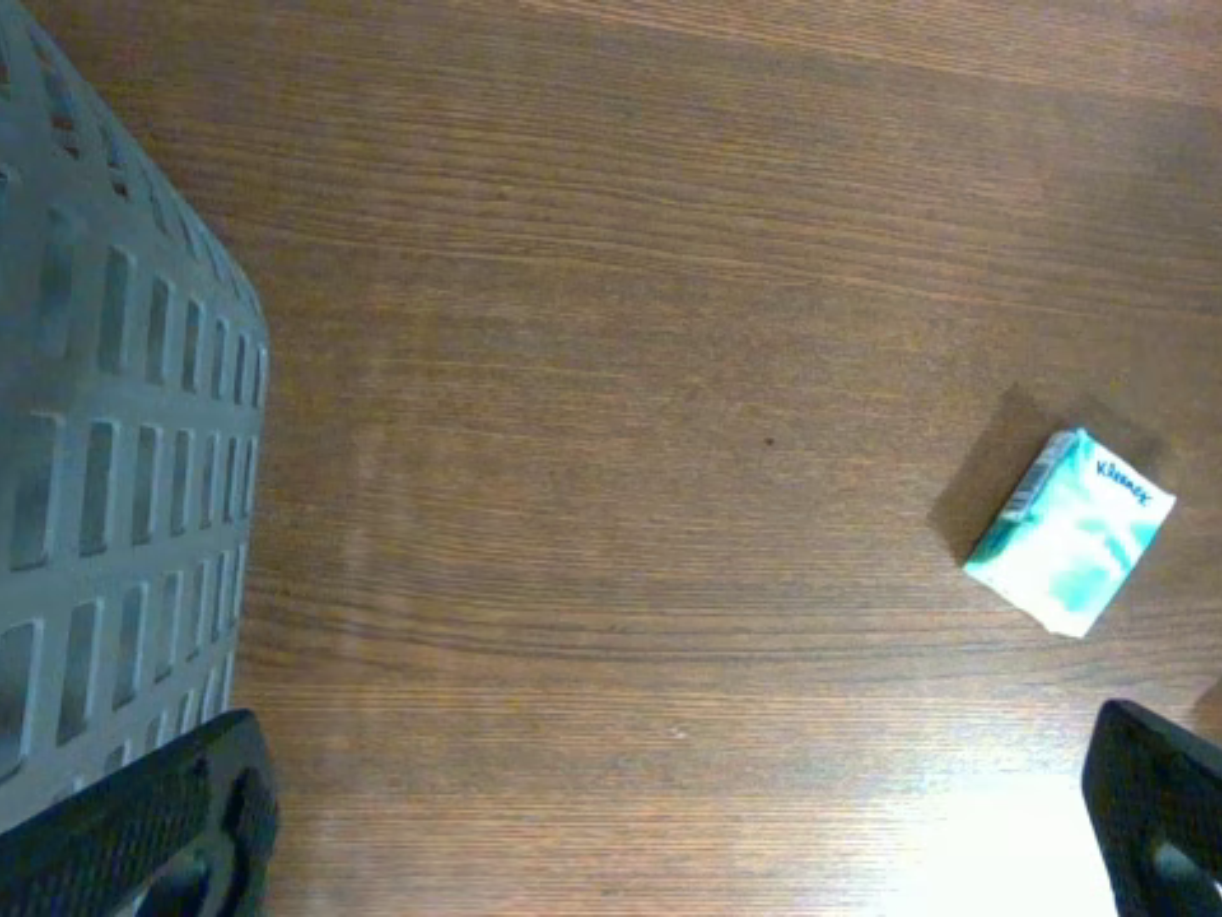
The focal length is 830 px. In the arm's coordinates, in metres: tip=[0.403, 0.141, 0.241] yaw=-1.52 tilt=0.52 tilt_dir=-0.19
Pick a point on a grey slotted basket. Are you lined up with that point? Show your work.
Grey slotted basket: at (67, 342)
Going straight down, the gripper lands at: (600, 568)
Offset right in the image ≈ -0.103 m
Offset up in the image ≈ 0.056 m
Image right, in the arm's axes = (cos(yaw), sin(yaw)) = (cos(-1.52), sin(-1.52)) = (0.051, -0.999)
Image up, in the arm's axes = (-sin(yaw), cos(yaw)) = (0.999, 0.051)
Move = offset right × image right + offset up × image up = -0.103 × (0.051, -0.999) + 0.056 × (0.999, 0.051) = (0.051, 0.106) m
New position = tip + move = (0.403, 0.141) + (0.051, 0.106) = (0.454, 0.247) m
Length of the move = √(0.051² + 0.106²) = 0.118 m
Lined up (within 0.02 m)? 0.118 ≥ 0.02, so no
